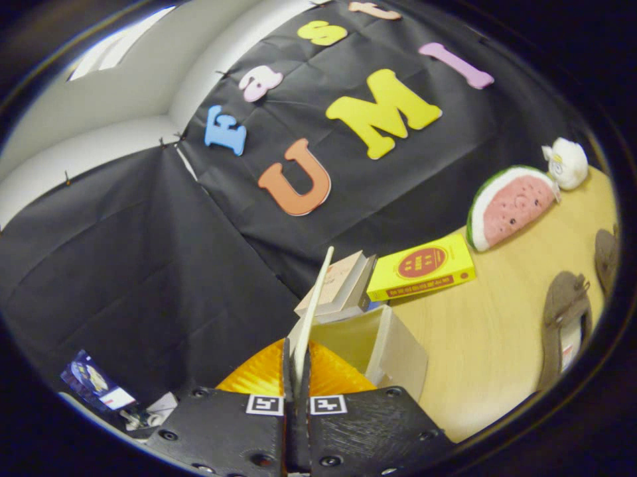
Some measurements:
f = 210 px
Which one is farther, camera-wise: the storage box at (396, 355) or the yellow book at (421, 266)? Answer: the yellow book
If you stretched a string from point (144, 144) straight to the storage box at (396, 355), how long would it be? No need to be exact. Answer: 70 in
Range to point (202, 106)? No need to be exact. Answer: 33 in
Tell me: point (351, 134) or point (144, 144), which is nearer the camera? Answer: point (351, 134)
